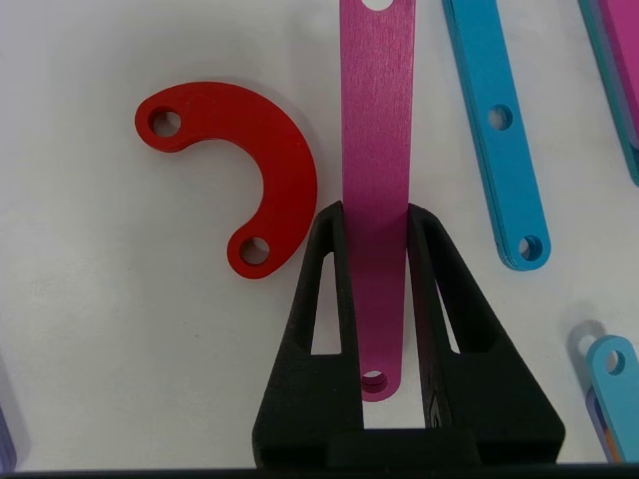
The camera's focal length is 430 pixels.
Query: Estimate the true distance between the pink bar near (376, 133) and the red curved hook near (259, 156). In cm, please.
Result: roughly 4.9 centimetres
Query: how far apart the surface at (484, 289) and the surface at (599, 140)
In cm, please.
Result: roughly 8.3 centimetres
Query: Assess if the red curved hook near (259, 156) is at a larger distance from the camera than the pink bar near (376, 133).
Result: yes
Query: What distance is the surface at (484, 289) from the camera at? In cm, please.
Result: roughly 16.5 centimetres
